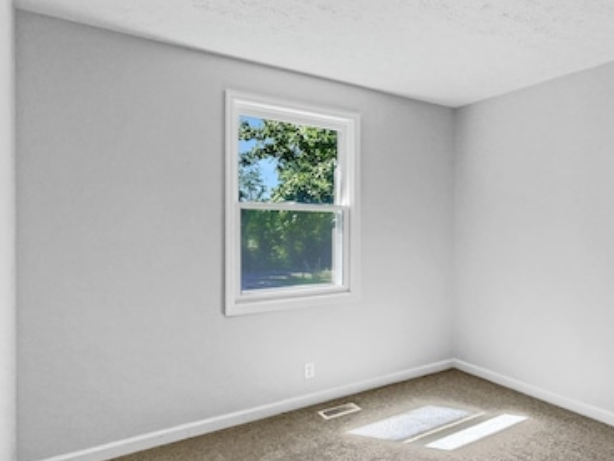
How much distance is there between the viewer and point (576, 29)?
2.65m

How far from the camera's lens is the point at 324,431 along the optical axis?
3.31 metres

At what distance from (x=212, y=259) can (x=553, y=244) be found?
255cm

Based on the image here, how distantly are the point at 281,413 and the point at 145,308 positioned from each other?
1.25 m

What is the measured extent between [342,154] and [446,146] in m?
1.13

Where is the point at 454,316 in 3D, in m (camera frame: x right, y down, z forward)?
(1.45, 0.84, 4.54)

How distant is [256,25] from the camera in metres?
2.96

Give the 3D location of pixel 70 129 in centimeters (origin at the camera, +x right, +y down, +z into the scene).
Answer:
(-130, -57, 307)

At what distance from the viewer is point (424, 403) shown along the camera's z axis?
3.70 meters

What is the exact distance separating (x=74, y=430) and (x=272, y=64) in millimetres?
2631

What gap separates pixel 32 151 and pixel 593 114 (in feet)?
11.7

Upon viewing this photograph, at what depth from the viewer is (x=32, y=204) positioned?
2.98m

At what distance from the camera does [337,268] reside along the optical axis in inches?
160

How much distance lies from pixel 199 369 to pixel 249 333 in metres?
0.40

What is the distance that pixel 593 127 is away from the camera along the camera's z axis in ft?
10.6

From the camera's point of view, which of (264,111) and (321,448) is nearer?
(321,448)

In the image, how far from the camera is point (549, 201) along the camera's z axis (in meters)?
3.57

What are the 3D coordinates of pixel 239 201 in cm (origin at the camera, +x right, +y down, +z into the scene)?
(-45, -21, 361)

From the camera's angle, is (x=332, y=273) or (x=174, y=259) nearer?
(x=174, y=259)

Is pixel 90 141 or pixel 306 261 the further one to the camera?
pixel 306 261

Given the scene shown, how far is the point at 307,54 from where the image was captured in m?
3.35
